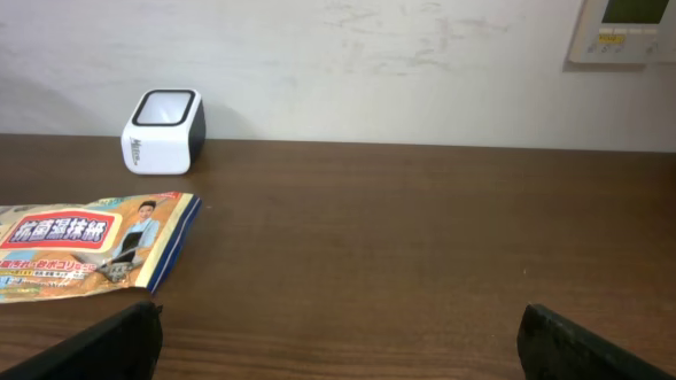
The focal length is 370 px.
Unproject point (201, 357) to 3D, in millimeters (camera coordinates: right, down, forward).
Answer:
(-100, 123, 274)

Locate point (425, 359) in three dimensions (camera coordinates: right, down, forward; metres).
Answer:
(0.064, 0.125, 0.275)

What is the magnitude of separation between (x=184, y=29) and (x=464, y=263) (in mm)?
507

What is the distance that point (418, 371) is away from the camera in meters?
0.268

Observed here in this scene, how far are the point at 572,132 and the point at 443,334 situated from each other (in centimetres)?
49.1

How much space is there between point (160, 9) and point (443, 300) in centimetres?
54.7

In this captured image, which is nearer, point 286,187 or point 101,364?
point 101,364

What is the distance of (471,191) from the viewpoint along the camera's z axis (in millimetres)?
498

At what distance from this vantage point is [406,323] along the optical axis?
304 millimetres

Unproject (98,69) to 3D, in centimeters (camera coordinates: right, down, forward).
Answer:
(-38.2, -19.2, 58.5)

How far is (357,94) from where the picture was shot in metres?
0.594

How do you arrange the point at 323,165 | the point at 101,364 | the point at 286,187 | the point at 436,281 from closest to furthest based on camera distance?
the point at 101,364 → the point at 436,281 → the point at 286,187 → the point at 323,165

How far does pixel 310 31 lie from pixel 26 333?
47.7 centimetres

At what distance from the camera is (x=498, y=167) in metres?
0.563

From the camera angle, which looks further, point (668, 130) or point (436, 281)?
point (668, 130)

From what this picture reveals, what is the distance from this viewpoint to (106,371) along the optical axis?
7.4 cm

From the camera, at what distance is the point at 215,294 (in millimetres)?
328

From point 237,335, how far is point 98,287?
0.128 m

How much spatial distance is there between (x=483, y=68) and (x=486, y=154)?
0.441ft

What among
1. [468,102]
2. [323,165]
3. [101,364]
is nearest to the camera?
[101,364]

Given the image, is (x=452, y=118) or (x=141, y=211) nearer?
(x=141, y=211)

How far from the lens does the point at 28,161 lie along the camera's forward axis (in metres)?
0.547

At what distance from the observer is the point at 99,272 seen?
319 mm
